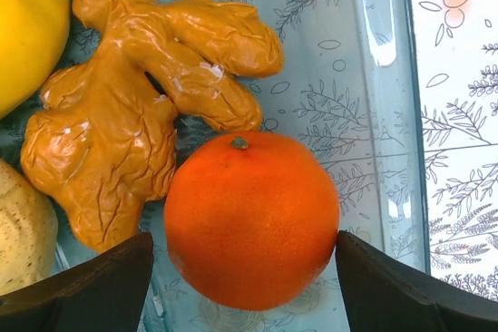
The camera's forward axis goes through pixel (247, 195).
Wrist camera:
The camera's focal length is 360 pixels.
Q: Give me the signed offset of the brown ginger root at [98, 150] from the camera along each of the axes x forward, y left, z up, in meters.
A: [0.152, 0.064, 0.019]
